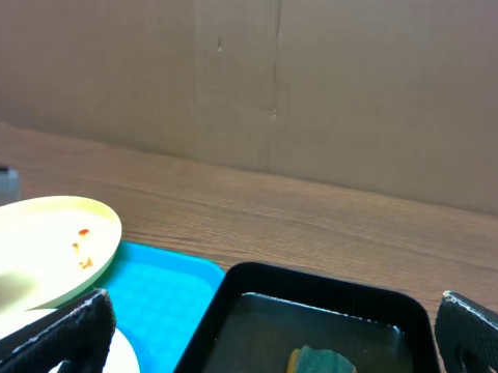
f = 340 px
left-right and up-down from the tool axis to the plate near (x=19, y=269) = left by 27.1 centimeters; down by 15.8 centimeters
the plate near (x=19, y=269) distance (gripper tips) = 37.8 centimeters
